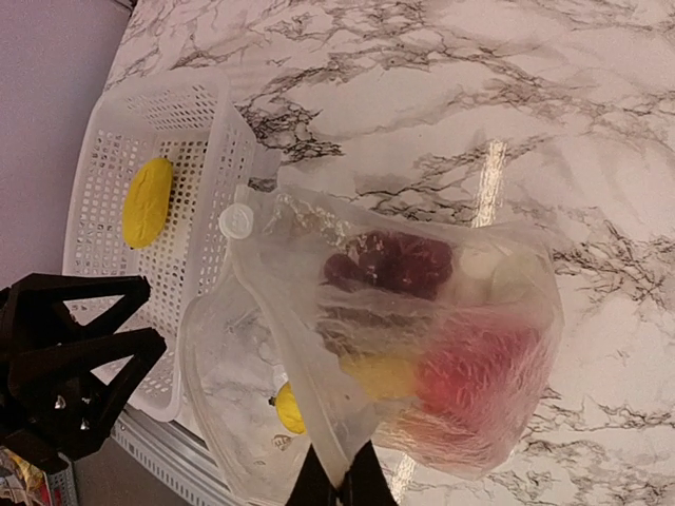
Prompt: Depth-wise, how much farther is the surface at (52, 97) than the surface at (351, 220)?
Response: approx. 21 cm

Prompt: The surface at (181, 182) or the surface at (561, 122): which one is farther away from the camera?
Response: the surface at (181, 182)

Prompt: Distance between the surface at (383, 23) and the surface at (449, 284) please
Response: approx. 28 cm

